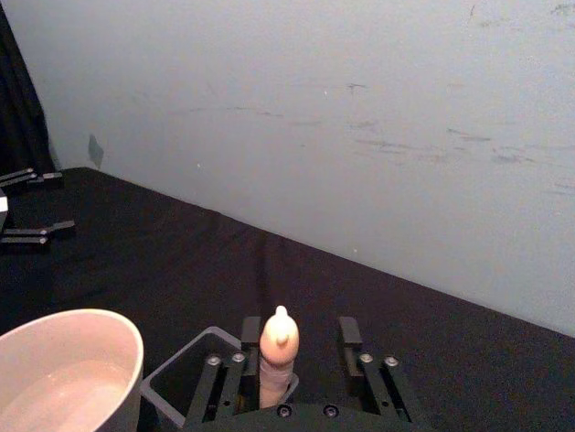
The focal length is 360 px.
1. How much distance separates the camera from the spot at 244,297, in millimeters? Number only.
411
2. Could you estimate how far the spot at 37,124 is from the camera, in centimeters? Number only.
86.8
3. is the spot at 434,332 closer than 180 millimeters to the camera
no
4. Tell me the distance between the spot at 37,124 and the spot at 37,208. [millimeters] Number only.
347
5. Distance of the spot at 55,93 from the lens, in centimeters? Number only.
78.6
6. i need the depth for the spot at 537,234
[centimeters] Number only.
34.5
